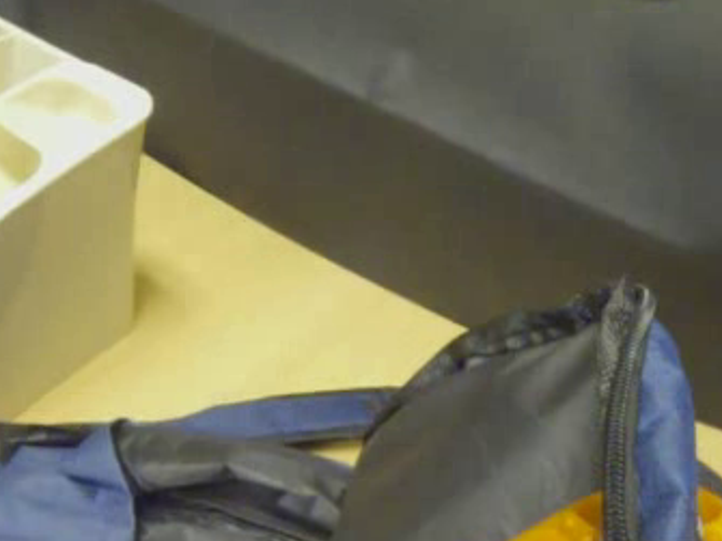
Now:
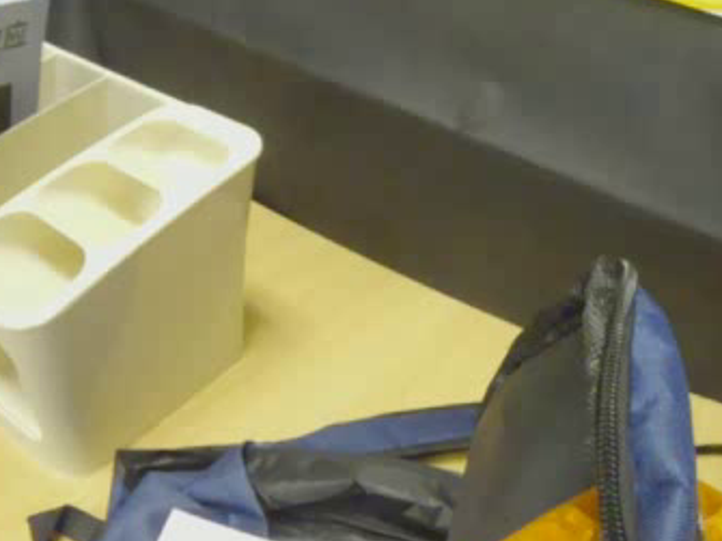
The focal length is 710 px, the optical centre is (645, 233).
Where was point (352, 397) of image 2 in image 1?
[240, 379]
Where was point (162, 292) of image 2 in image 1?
[46, 258]
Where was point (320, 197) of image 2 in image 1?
[225, 165]
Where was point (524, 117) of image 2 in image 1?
[433, 89]
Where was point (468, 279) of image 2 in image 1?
[372, 256]
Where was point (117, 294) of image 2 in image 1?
[0, 258]
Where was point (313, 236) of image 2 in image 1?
[221, 205]
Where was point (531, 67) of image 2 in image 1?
[444, 37]
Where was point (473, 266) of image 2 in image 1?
[376, 243]
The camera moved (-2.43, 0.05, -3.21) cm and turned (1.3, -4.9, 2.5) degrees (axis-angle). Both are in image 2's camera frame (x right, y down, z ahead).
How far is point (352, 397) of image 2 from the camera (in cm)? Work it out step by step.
In image 1: (240, 379)
Lens distortion: too large to triangulate
Depth ~ 49.0 cm
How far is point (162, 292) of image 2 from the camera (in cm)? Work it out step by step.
In image 1: (46, 258)
Lens distortion: too large to triangulate
Depth ~ 34.8 cm
